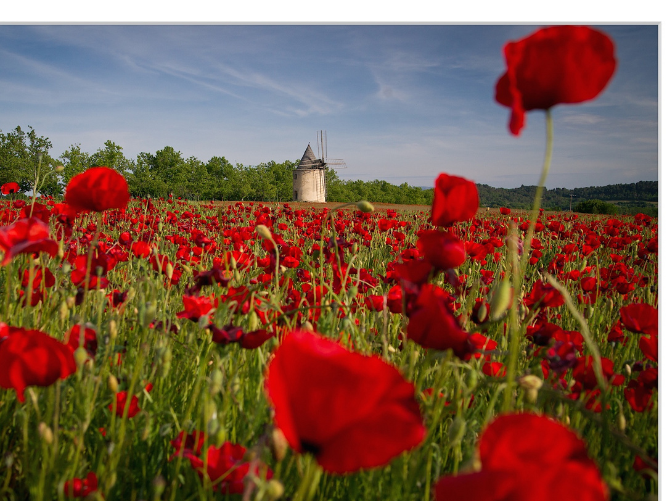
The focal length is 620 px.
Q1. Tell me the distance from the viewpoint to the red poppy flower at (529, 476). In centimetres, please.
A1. 28.6 cm

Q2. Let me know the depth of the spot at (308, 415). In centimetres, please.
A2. 28.6 cm

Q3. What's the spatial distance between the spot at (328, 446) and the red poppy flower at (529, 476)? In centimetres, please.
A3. 9.4 cm

